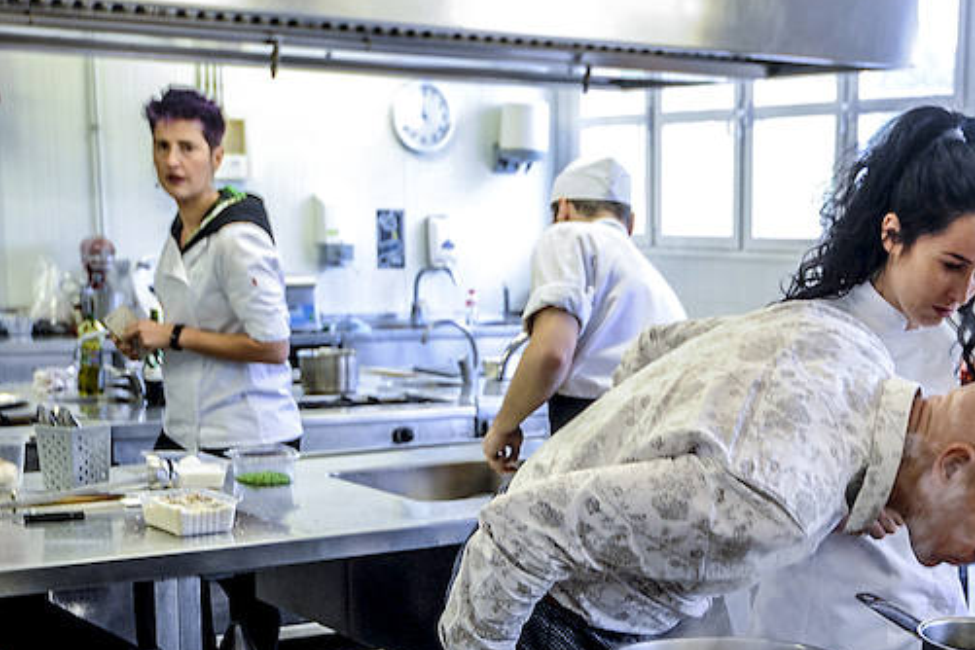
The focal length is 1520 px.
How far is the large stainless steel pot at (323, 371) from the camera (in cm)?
560.5
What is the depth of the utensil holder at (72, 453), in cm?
343.2
